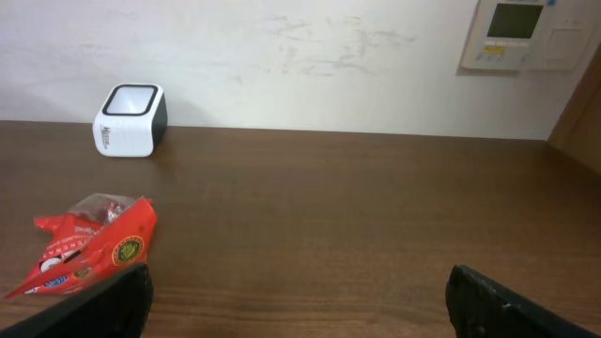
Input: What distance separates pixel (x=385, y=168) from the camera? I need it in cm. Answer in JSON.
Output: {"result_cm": 50.5}
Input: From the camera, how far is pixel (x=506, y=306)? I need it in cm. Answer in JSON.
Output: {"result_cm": 6.8}
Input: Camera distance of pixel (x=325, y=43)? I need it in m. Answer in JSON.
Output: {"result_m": 0.543}
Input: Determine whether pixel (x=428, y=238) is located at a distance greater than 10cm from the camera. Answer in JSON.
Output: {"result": true}
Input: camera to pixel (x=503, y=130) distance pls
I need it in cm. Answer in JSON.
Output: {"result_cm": 63.4}
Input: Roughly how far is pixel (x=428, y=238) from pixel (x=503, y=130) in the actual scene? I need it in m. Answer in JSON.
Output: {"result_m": 0.421}
